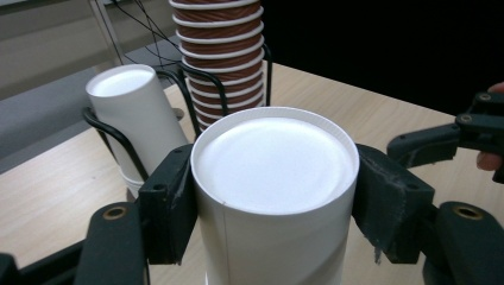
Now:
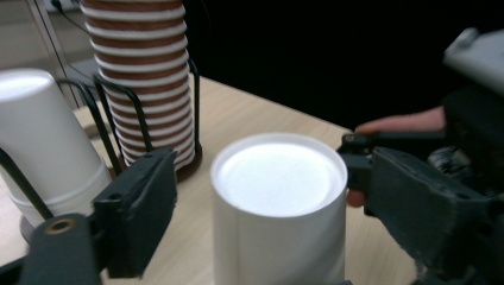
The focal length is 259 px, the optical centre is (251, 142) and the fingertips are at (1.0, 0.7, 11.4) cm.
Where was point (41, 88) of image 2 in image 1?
[146, 81]
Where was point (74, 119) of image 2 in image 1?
[168, 106]
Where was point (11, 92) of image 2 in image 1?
[126, 86]
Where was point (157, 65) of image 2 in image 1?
[236, 51]
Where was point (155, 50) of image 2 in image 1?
[234, 36]
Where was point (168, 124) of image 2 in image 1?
[242, 107]
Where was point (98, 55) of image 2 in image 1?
[182, 43]
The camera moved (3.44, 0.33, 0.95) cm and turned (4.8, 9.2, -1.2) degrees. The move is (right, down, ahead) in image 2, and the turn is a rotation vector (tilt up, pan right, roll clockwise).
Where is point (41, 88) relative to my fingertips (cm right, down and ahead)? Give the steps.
Same point in image 1: (146, 81)
Lens distortion: small
With the camera's turn undone = (146, 81) rotated by (-4.8, -9.2, 1.2) degrees = (97, 97)
Disparity in x = 97 − 41 = 56 px
Pixels from centre = 97 − 251 = -154 px
Depth = (focal length × move right − pixels from centre × move ahead) / disparity = (259 × 3.44 − (-154) × 0.95) / 56 = (890.96 − (-146.3)) / 56 = 1037.26 / 56 = 18.5 cm
Right of the camera ≈ -15.2 cm
Down from the camera ≈ -4.0 cm
From the fingertips = (right, down, depth) − fingertips = (-15.2, -4.0, 18.5) − (1.0, 0.7, 11.4) = (-16.2, -4.7, 7.1) cm
Between the fingers? no
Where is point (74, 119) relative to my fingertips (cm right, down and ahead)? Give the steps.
Same point in image 1: (168, 106)
Lens distortion: small
With the camera's turn undone = (168, 106) rotated by (-4.8, -9.2, 1.2) degrees = (121, 124)
Disparity in x = 121 − 74 = 47 px
Pixels from centre = 121 − 251 = -130 px
Depth = (focal length × move right − pixels from centre × move ahead) / disparity = (259 × 3.44 − (-130) × 0.95) / 47 = (890.96 − (-123.5)) / 47 = 1014.46 / 47 = 21.6 cm
Right of the camera ≈ -15.0 cm
Down from the camera ≈ -2.0 cm
From the fingertips = (right, down, depth) − fingertips = (-15.0, -2.0, 21.6) − (1.0, 0.7, 11.4) = (-16.0, -2.7, 10.2) cm
Between the fingers? no
